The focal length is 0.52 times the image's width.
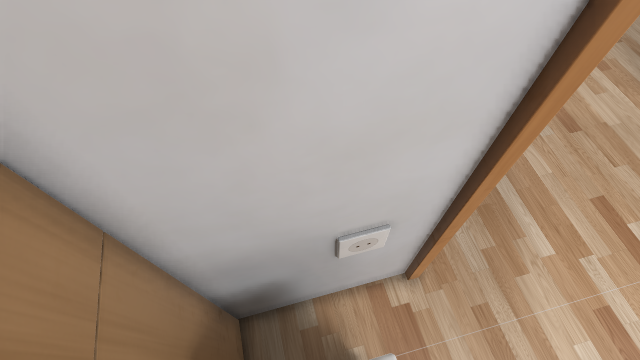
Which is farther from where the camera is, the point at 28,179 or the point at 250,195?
the point at 250,195

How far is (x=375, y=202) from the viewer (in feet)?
1.451

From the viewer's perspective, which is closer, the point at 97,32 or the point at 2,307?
the point at 97,32

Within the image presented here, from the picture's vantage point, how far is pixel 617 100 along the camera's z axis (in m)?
1.121

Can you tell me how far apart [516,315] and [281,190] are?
733 mm

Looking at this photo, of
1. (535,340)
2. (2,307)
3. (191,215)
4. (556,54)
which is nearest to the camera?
(2,307)

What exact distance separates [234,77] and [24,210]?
0.572ft

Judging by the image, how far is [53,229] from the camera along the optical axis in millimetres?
259

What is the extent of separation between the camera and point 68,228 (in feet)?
0.906

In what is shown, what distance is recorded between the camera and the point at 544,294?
0.816 m

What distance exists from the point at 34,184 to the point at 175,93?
0.458 ft

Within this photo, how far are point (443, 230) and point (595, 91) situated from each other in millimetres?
1001

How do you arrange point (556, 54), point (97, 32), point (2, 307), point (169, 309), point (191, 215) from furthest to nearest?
point (169, 309) → point (191, 215) → point (556, 54) → point (2, 307) → point (97, 32)

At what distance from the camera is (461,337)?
2.536 ft

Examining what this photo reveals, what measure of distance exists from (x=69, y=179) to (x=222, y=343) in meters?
0.477

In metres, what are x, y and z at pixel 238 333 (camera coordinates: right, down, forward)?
(-0.185, 0.349, 0.769)

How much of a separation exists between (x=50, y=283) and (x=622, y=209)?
1.224 meters

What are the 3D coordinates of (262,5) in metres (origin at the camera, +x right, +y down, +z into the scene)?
(-0.031, -0.095, 0.184)

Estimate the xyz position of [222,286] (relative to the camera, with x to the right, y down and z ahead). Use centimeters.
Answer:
(-16.4, 18.0, 57.1)

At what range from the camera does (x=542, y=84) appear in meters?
0.299

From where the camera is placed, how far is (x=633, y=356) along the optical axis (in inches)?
29.30

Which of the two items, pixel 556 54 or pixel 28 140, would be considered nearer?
pixel 28 140

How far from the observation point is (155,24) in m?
0.178
